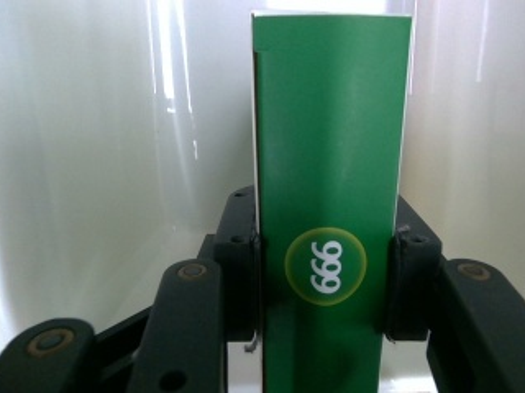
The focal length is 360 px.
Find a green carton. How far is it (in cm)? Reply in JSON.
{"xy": [330, 58], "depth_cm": 6.8}
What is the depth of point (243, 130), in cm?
21.1
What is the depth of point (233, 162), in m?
0.216
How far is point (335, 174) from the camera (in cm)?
7.4
